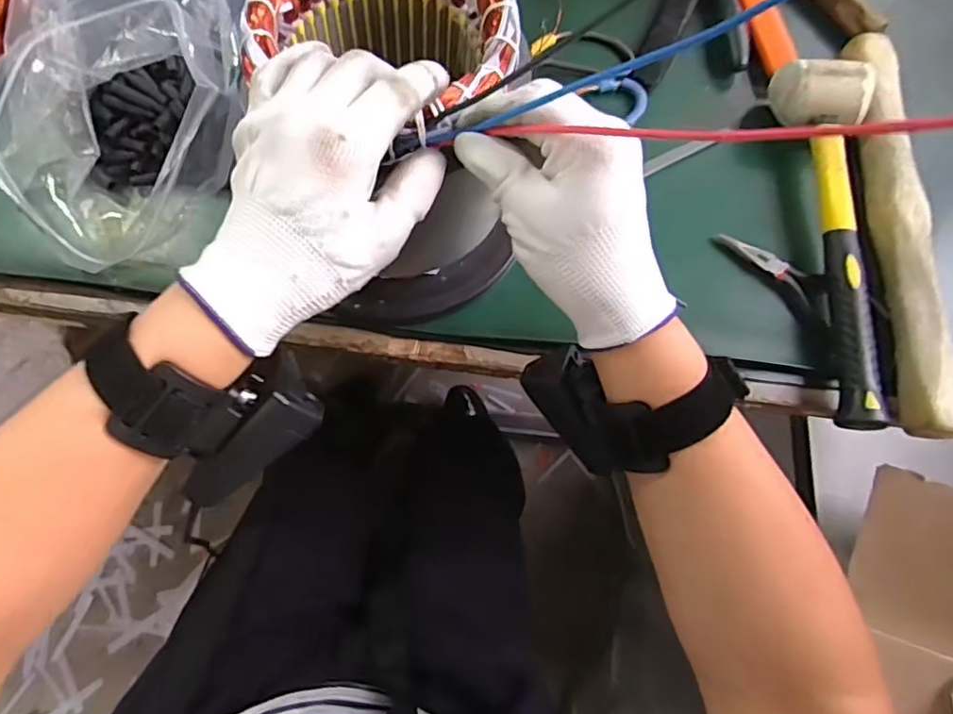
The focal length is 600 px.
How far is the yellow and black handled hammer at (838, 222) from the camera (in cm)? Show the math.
Edge pixels: (822, 60), (838, 426)
True span parallel to the image plane: about 26.0 cm
Span in pixels = sqrt((838 - 822)^2 + (426 - 60)^2) = 366 px
Distance from the camera = focal length * true span / span in pixels = 600 * 26.0 / 366 = 42.6 cm
